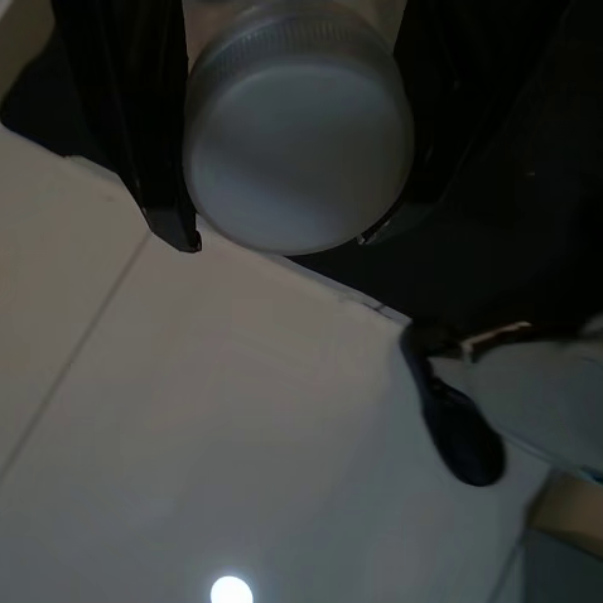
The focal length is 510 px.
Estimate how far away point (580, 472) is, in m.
0.288
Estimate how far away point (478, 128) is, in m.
0.071
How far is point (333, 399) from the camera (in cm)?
57.0
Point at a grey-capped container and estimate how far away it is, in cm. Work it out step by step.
Location: (300, 139)
Opposite edges: (186, 127), (411, 127)
Apparent size = 411 - 186 = 225 px
Real size ~ 3.4 cm
Distance from the camera = focal length * real size / apparent size = 510 * 3.4 / 225 = 7.7 cm
